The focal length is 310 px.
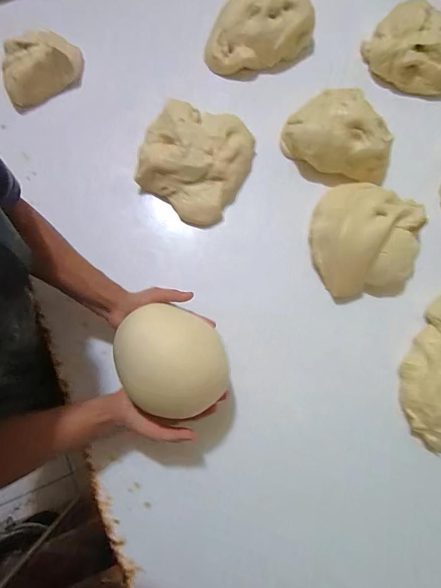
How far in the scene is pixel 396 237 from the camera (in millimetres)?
515

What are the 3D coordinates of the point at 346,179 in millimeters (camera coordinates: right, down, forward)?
(226, -206, 570)

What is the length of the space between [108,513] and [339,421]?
1.634 ft

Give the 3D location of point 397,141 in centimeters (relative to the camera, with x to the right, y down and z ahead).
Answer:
(39.8, -34.4, 71.4)

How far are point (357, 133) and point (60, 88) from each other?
1.796ft

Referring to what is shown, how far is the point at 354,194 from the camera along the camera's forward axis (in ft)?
1.764

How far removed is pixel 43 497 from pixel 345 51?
5.860 ft

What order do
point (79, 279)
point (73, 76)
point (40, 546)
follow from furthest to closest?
point (40, 546), point (73, 76), point (79, 279)

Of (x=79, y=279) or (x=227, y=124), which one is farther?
(x=227, y=124)

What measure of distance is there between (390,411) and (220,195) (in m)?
0.562

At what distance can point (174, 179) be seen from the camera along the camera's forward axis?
542mm

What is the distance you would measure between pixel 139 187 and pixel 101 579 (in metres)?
0.704

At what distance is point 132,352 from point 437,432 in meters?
0.465

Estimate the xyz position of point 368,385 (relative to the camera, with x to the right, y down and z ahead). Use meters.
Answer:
(0.325, 0.201, 0.697)

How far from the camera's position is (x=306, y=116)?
1.796ft

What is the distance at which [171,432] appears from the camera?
1.392ft

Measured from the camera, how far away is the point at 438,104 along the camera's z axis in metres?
0.640

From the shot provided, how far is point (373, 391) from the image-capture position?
690 mm

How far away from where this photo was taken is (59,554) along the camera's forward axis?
74.7cm

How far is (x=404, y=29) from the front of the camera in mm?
579

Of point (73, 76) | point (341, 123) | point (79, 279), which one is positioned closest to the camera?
point (79, 279)

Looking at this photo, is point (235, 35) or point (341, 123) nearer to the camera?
point (341, 123)

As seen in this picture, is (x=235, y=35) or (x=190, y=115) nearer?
(x=190, y=115)
